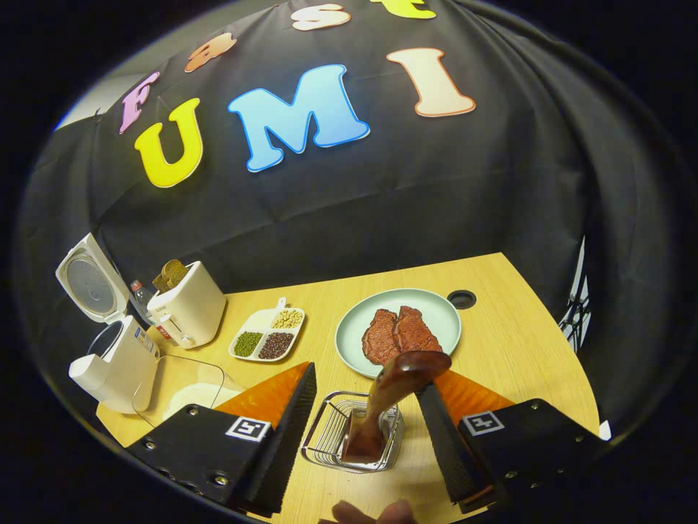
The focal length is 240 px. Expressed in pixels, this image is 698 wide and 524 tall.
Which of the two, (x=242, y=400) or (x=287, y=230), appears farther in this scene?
(x=287, y=230)

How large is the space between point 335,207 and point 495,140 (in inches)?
18.05

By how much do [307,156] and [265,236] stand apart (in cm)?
28.7

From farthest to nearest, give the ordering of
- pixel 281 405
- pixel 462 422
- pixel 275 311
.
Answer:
1. pixel 275 311
2. pixel 281 405
3. pixel 462 422

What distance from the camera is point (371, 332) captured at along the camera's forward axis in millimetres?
353

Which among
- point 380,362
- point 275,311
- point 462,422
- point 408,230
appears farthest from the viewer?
point 408,230

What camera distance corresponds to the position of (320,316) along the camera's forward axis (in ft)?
1.495

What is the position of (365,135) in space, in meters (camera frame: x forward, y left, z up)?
(0.491, -0.036, 0.349)

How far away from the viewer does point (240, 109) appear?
1.567 ft

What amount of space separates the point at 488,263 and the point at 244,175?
0.673m

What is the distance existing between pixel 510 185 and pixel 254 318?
719mm

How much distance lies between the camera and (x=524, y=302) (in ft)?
0.980

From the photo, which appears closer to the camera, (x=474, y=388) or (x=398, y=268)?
(x=474, y=388)

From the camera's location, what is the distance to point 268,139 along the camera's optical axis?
52.8 centimetres

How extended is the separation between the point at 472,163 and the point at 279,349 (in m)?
0.619

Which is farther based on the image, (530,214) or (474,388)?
(530,214)

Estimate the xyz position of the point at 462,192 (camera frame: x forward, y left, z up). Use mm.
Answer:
(497, -272, 194)

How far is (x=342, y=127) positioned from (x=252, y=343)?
596 millimetres

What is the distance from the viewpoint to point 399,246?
1.975 feet

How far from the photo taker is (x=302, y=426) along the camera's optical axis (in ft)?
0.286

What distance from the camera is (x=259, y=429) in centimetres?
6.0

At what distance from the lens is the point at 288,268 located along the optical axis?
0.693 metres

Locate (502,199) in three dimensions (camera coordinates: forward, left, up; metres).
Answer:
(0.470, -0.379, 0.179)
